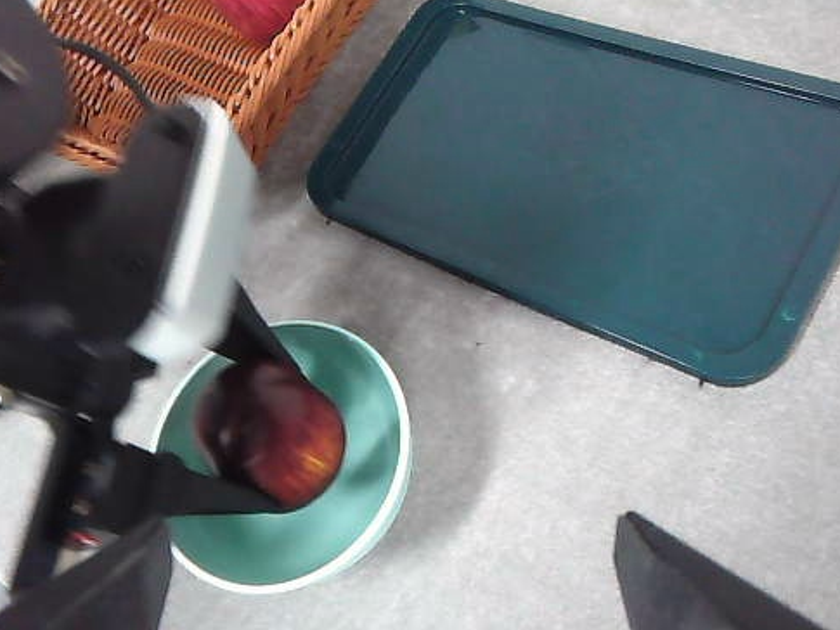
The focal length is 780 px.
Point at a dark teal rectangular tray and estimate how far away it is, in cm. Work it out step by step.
Pixel: (662, 194)
Opposite edges: (382, 65), (835, 256)
Apparent size = sqrt((835 - 382)^2 + (256 - 65)^2) = 492 px
Physical size ≈ 26.6 cm
Distance from the camera = focal length * physical size / apparent size = 780 * 26.6 / 492 = 42.2 cm
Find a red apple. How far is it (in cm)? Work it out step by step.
Pixel: (269, 431)
Opposite edges: (202, 394), (339, 461)
Apparent size = sqrt((339 - 202)^2 + (461 - 394)^2) = 153 px
Physical size ≈ 5.9 cm
Distance from the camera = focal length * physical size / apparent size = 780 * 5.9 / 153 = 30.1 cm
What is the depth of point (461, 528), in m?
0.35
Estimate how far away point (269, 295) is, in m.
0.43
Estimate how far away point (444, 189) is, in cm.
42.5
